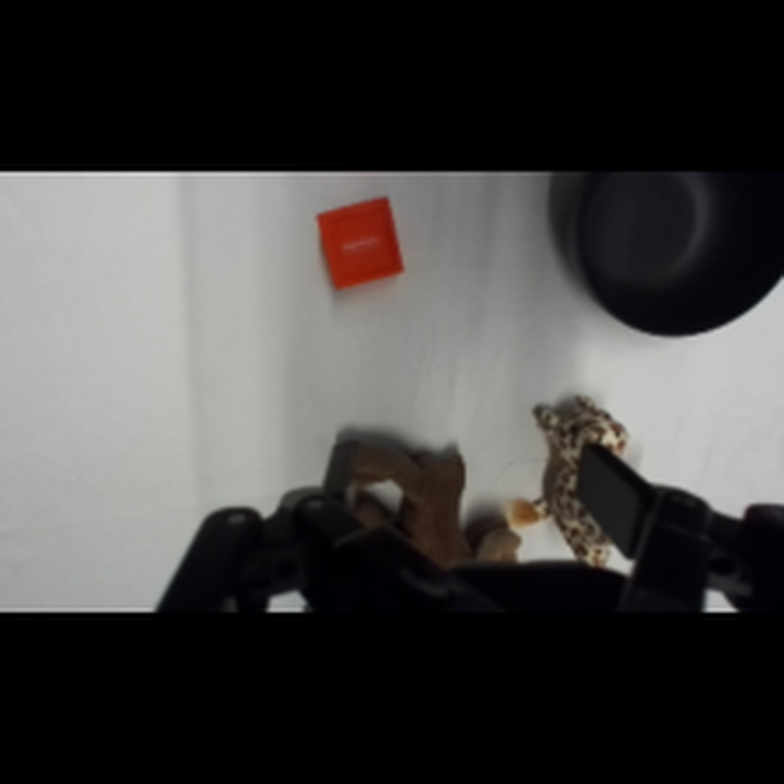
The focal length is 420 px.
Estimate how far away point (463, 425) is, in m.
0.413
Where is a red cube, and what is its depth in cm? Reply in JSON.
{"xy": [358, 243], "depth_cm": 31.8}
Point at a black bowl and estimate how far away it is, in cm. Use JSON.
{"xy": [673, 246], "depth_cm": 37.1}
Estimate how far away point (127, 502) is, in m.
0.423
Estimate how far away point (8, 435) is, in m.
0.402
